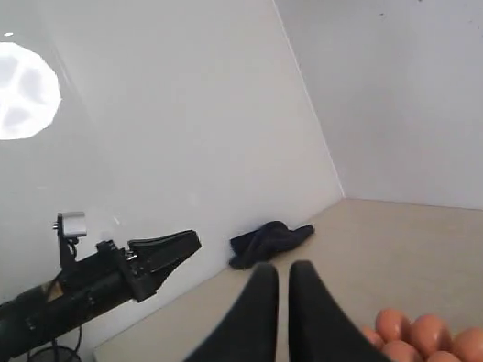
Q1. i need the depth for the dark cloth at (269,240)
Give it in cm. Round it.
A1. ~103 cm

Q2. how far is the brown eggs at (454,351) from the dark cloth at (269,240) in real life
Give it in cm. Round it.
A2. ~61 cm

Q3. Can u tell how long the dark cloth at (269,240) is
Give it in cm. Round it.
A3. ~19 cm

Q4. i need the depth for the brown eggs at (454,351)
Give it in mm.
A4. ~452 mm

